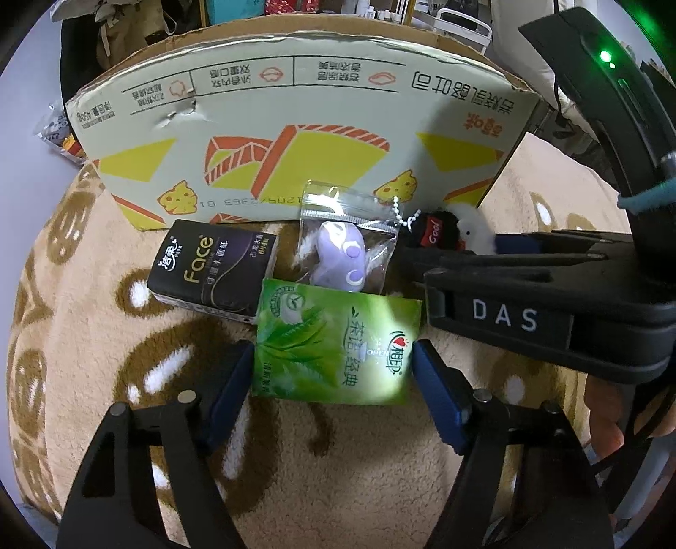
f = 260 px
- range to the point at (x=261, y=163): 11.6 cm.
- how much farther the point at (x=315, y=414) is than the point at (x=494, y=300): 6.2 cm.
- the point at (x=130, y=153) depth from viewpoint: 9.1 cm.
- depth at the point at (x=222, y=96): 7.9 cm.
- the point at (x=342, y=123) depth value: 10.0 cm.
- the point at (x=456, y=328) distance from lens: 7.5 cm.
